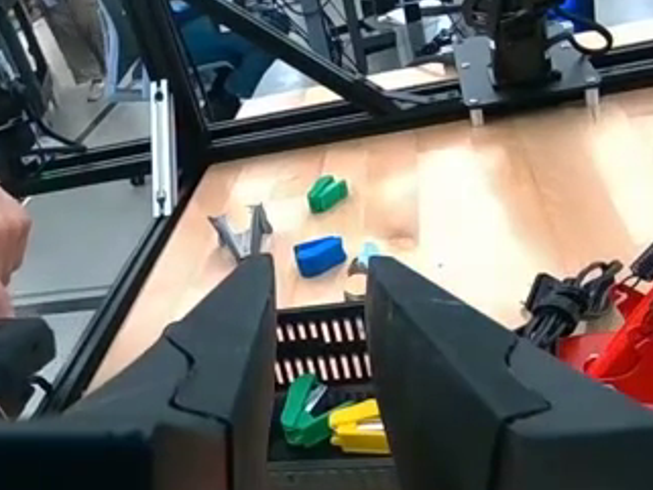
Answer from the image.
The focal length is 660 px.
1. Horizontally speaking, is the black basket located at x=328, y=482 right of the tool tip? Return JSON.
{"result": true}
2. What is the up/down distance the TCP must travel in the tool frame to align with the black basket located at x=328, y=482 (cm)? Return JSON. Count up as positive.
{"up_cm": -19.3}
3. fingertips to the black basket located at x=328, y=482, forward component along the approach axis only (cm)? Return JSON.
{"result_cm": 14.7}
